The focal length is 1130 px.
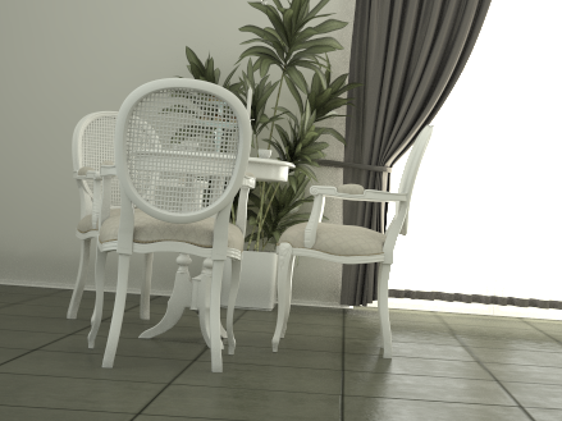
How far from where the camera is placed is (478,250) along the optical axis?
24.5 ft

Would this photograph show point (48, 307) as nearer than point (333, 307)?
Yes

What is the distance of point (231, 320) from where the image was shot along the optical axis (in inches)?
187

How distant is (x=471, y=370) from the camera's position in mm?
4744

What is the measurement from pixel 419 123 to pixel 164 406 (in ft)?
13.4

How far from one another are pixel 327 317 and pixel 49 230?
2.05 m

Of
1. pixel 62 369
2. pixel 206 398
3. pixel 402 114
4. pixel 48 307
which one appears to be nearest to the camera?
pixel 206 398

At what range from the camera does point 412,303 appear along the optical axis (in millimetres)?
7745

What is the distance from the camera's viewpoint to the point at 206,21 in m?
7.59

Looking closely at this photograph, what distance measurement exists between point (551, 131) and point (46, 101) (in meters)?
3.35

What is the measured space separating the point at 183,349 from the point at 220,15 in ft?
10.9

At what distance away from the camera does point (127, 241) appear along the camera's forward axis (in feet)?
13.9

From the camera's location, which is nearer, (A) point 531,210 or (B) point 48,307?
(B) point 48,307

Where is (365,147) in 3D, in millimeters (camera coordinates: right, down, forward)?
(545, -405, 7273)

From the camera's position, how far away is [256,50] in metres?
6.79

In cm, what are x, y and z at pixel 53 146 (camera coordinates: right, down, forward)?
(-148, -42, 765)

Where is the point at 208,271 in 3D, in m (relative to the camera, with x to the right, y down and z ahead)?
(-0.32, 0.27, 5.08)

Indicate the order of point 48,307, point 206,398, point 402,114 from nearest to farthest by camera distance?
point 206,398, point 48,307, point 402,114

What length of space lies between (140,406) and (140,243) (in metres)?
0.92

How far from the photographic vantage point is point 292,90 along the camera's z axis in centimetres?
721

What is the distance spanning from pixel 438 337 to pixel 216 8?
2.85 m

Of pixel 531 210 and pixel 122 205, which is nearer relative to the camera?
pixel 122 205

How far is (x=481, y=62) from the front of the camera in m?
7.44
